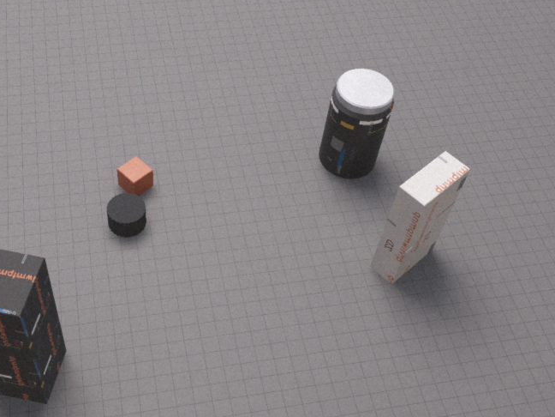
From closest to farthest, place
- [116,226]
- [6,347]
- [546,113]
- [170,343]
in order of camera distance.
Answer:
[6,347]
[170,343]
[116,226]
[546,113]

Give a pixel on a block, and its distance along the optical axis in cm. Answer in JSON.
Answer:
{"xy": [135, 177], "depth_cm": 104.2}

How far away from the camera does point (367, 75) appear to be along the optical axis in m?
1.054

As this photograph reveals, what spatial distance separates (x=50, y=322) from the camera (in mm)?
814

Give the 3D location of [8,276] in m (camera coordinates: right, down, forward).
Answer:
(-0.265, 0.067, 0.733)

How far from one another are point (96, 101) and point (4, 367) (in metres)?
0.503

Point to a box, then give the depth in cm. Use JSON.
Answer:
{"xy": [13, 323], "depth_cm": 71.9}

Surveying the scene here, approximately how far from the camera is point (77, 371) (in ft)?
2.930

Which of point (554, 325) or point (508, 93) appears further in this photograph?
point (508, 93)

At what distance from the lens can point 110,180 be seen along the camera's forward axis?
1079mm

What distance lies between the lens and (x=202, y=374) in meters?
0.910

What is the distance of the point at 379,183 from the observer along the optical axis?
3.715ft

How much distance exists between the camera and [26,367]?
31.26 inches

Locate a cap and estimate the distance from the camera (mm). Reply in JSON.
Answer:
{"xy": [126, 214], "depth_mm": 1005}

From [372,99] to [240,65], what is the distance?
1.037 feet

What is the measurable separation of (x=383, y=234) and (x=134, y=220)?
12.91 inches

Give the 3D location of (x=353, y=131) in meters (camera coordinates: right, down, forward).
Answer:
(0.104, -0.106, 1.047)

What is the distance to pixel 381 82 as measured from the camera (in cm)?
104.8

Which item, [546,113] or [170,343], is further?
[546,113]

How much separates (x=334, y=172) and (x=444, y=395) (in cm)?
35.9
